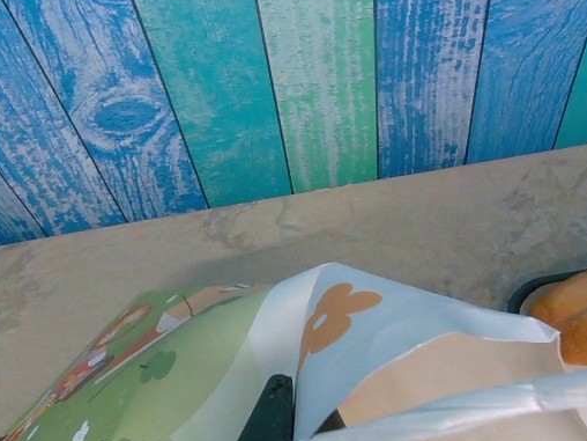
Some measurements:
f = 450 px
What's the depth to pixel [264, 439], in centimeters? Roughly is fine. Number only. 6
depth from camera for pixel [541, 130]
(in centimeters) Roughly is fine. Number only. 47
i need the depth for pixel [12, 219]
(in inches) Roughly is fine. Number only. 19
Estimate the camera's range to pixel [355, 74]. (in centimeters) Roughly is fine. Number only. 41
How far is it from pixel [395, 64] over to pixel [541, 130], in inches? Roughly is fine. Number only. 7
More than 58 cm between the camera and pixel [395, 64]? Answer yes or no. No
